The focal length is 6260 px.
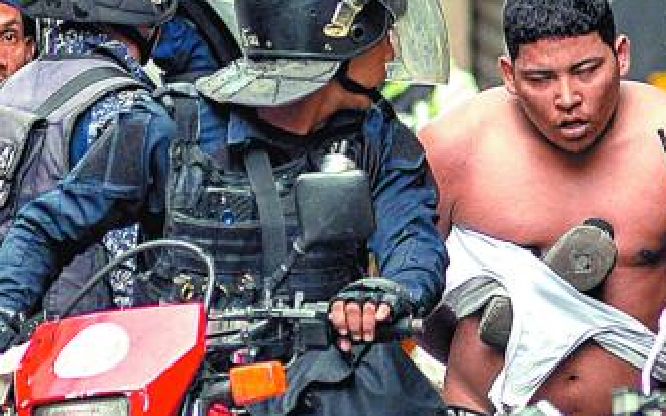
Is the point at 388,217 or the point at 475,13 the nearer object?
the point at 388,217

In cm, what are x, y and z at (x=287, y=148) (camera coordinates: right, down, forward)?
(-8, -11, 1160)

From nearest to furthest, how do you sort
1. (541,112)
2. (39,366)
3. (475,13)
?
(39,366) < (541,112) < (475,13)

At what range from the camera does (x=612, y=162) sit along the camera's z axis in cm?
1258

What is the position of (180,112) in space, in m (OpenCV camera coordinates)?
(-0.29, -0.18, 11.76)

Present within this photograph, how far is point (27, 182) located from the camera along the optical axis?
41.5ft

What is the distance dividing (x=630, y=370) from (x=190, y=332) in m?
2.17

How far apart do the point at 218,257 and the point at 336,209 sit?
108 cm

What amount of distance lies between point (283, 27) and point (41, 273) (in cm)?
64

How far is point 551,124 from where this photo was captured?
1251cm

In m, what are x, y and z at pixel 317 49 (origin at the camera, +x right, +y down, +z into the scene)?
(-0.03, -0.29, 11.51)

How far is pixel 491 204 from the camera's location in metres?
12.6

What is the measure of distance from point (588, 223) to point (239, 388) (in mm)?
2333

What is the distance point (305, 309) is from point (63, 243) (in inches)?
48.2

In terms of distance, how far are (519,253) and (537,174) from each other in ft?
1.07

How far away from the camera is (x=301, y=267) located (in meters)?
11.3

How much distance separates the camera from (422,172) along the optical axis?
1177 centimetres

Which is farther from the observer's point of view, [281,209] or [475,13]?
[475,13]

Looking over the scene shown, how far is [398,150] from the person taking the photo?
1175 centimetres

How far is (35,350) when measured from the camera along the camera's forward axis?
1055cm

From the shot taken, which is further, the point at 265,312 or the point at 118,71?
the point at 118,71

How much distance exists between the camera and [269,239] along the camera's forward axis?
11.3 metres

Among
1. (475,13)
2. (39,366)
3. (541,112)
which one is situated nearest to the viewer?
(39,366)
